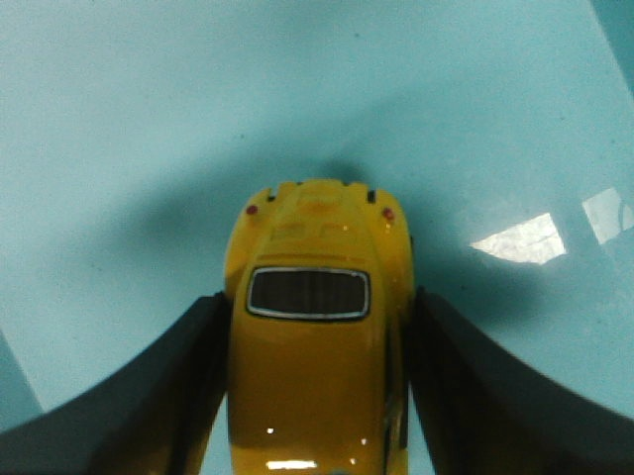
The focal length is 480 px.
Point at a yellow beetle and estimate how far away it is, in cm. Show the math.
Location: (320, 276)
Edges: (232, 327), (402, 327)
Apparent size = 402 - 232 = 170 px
Actual size: about 4.0 cm
Depth = focal length * actual size / apparent size = 480 * 4.0 / 170 = 11.3 cm
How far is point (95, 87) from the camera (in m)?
0.162
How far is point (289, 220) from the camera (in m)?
0.114
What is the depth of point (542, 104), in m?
0.143
